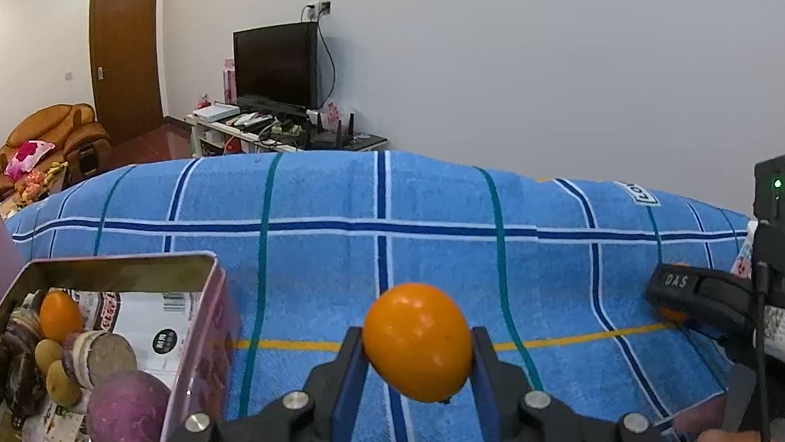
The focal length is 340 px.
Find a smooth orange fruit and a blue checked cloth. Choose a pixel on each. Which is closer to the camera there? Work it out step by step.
Smooth orange fruit: at (415, 331), depth ≈ 9.9 cm
Blue checked cloth: at (555, 261), depth ≈ 22.0 cm
Comparison: 9.9 < 22.0
Closer: smooth orange fruit
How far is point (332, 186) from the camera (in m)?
0.22
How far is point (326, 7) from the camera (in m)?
1.29
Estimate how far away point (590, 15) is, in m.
0.77
